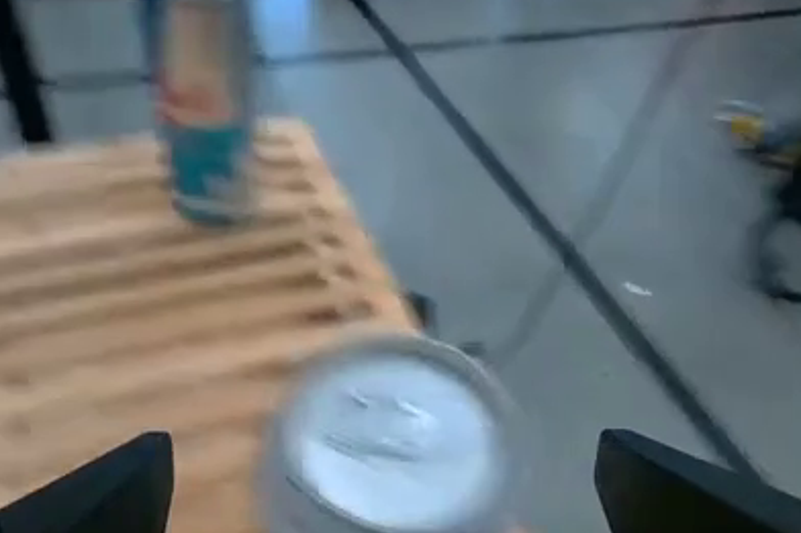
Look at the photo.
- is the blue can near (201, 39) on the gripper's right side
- no
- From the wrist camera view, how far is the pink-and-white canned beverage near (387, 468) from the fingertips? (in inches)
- It measures 1.5 inches.
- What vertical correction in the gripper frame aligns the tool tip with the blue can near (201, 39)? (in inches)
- Move 3.1 inches up.
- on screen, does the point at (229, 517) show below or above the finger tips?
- In the shot, the point at (229, 517) is below the finger tips.
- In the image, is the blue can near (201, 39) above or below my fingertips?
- The blue can near (201, 39) appears above the fingertips in the image.
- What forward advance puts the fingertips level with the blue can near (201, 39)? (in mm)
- About 235 millimetres.
